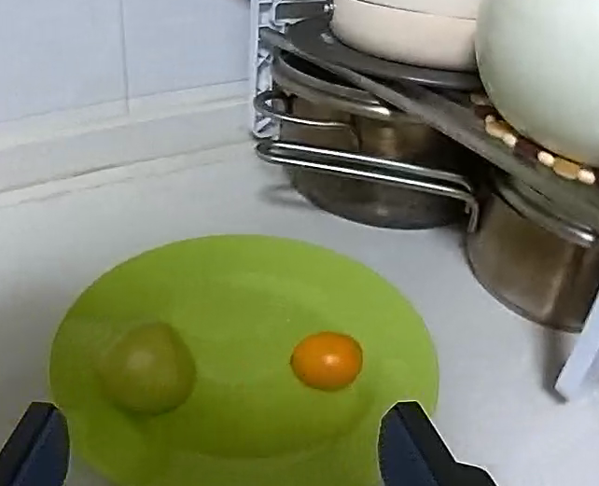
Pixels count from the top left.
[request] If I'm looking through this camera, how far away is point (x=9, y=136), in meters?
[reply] 0.464 meters
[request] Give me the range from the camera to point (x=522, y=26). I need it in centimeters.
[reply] 27.7 centimeters
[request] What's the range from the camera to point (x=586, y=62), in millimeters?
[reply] 255 millimeters
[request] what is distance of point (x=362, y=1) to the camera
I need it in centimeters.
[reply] 40.6 centimeters
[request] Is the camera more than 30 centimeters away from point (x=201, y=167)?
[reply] yes
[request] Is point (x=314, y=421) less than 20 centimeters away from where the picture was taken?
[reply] no
